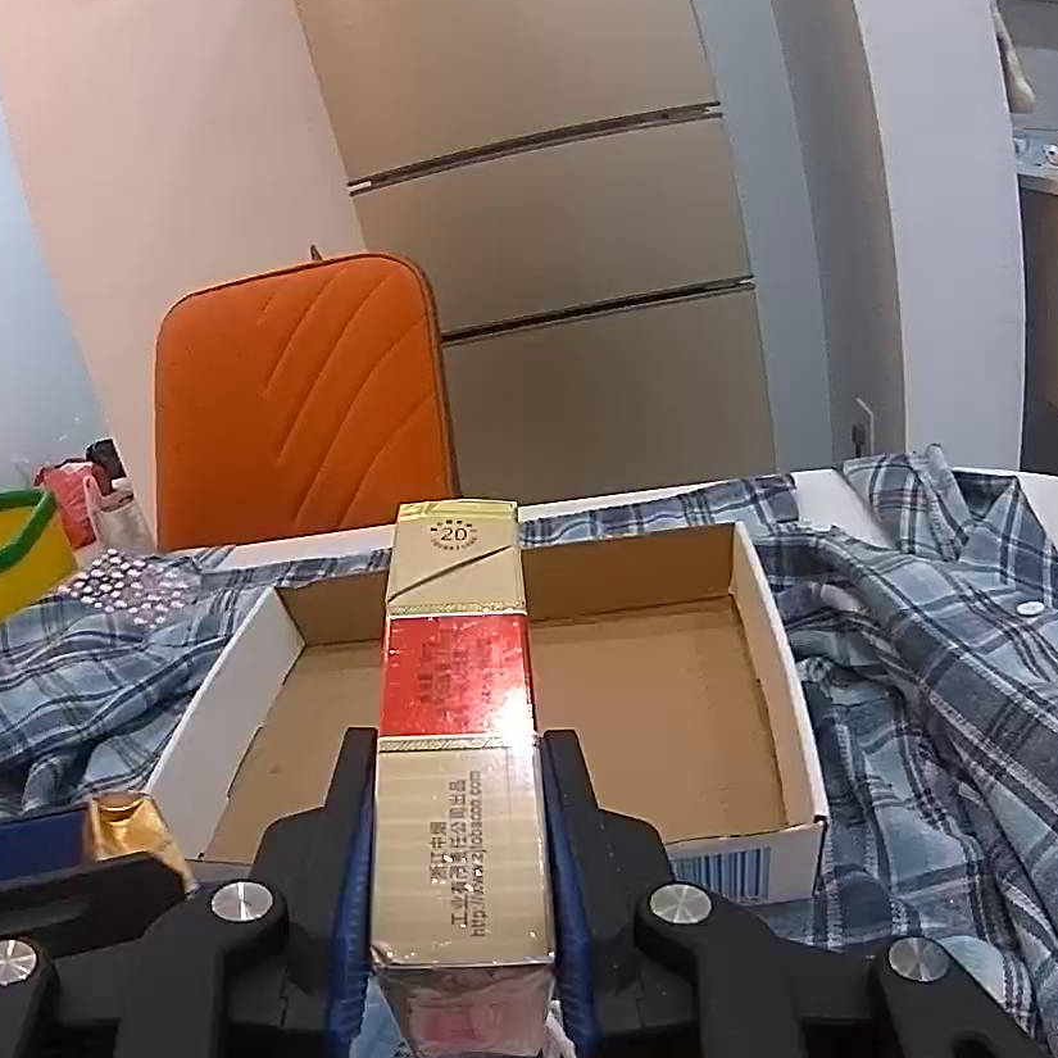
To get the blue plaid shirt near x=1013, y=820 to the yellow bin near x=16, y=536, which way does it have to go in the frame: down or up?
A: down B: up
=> B
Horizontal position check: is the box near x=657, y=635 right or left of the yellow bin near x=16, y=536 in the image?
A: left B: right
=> B
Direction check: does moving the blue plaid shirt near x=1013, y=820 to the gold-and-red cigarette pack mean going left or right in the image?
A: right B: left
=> B
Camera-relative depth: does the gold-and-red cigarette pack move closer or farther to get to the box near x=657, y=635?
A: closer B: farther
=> B
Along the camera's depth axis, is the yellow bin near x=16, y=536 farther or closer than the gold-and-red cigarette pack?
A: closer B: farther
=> B
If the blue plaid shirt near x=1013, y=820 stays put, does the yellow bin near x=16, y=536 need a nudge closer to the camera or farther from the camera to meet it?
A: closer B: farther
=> A
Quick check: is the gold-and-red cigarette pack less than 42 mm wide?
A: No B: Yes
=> B
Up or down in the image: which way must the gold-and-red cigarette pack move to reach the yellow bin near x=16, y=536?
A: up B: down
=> A
